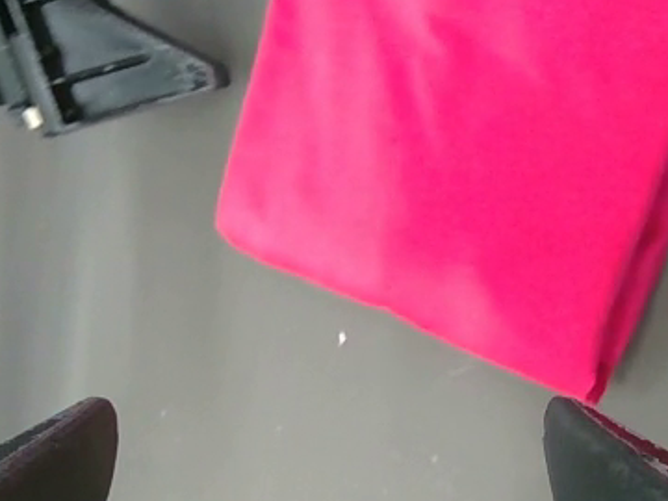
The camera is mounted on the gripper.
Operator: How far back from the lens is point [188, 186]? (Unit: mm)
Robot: I'd say 451 mm.
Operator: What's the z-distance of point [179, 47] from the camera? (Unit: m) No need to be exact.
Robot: Approximately 0.38 m.
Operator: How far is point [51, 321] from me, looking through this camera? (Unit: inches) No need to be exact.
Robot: It's roughly 21 in from the lens.
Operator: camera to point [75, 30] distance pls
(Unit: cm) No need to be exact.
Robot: I'd estimate 37 cm.
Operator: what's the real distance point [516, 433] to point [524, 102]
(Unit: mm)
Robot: Best guess: 141 mm.
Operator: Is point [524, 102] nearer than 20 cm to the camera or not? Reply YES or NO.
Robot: NO
